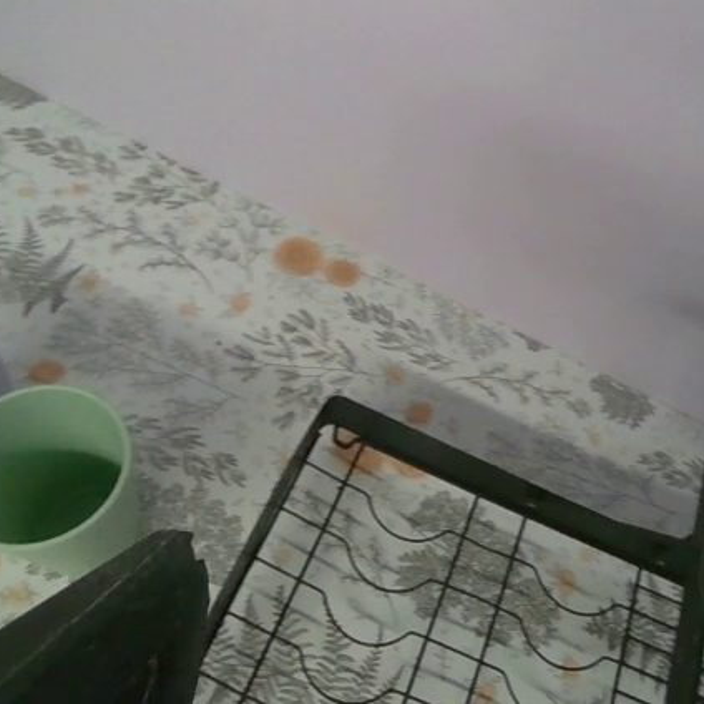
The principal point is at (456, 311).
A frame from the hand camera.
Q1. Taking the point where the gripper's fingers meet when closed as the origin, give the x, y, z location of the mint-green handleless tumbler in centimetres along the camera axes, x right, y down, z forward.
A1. (-25.6, 7.1, 33.6)

